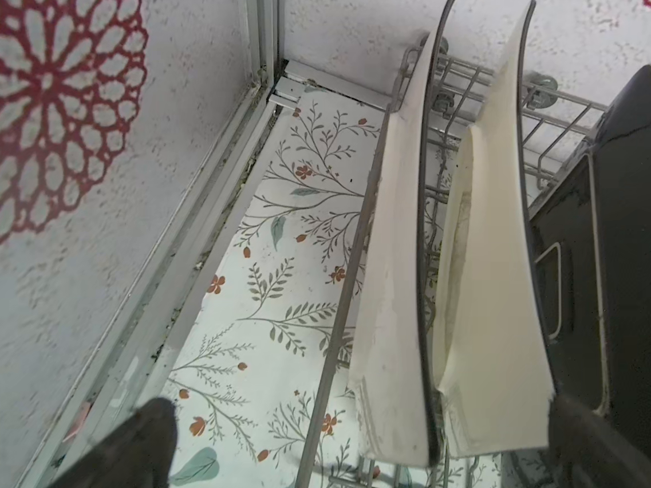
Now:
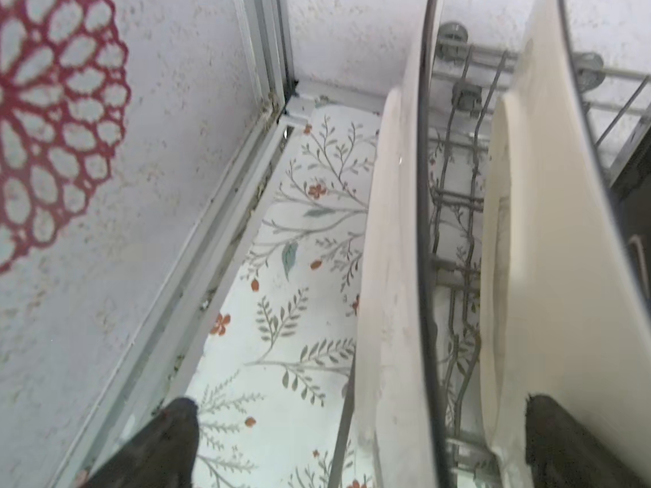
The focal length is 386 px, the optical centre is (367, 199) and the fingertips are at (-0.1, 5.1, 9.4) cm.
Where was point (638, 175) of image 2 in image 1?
[564, 194]
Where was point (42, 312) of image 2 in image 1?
[63, 266]
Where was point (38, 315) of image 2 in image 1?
[60, 269]
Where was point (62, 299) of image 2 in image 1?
[78, 255]
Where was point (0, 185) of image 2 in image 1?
[43, 158]
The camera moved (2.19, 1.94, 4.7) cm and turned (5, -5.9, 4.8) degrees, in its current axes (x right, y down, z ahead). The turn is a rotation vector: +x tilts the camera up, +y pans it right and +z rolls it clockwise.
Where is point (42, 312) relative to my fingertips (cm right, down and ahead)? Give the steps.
Same point in image 1: (63, 266)
Lens distortion: small
With the camera's turn undone = (63, 266) rotated by (-5, 5.9, -4.8) degrees = (125, 318)
Shift in x = 125 − 42 = 83 px
Pixels from centre = 125 − 367 = -242 px
Depth = (focal length × move right − pixels from centre × move ahead) ÷ shift = (386 × 2.19 − (-242) × 4.7) ÷ 83 = (845.34 − (-1137.4)) ÷ 83 = 1982.74 ÷ 83 = 23.9 cm
Right of the camera ≈ -20.1 cm
Down from the camera ≈ 6.6 cm
From the fingertips = (right, down, depth) − fingertips = (-20.1, 6.6, 23.9) − (-0.1, 5.1, 9.4) = (-20.0, 1.5, 14.5) cm
Would the fingertips close on that exact spot? no
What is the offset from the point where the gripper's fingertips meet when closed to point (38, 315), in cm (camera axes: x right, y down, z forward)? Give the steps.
Same point in image 1: (60, 269)
Lens distortion: small
With the camera's turn undone = (60, 269) rotated by (-5, 5.9, -4.8) degrees = (122, 321)
Shift in x = 122 − 38 = 84 px
Pixels from centre = 122 − 367 = -245 px
Depth = (focal length × move right − pixels from centre × move ahead) ÷ shift = (386 × 2.19 − (-245) × 4.7) ÷ 84 = (845.34 − (-1151.5)) ÷ 84 = 1996.84 ÷ 84 = 23.8 cm
Right of the camera ≈ -20.3 cm
Down from the camera ≈ 6.8 cm
From the fingertips = (right, down, depth) − fingertips = (-20.3, 6.8, 23.8) − (-0.1, 5.1, 9.4) = (-20.2, 1.7, 14.4) cm
Would the fingertips close on that exact spot? no
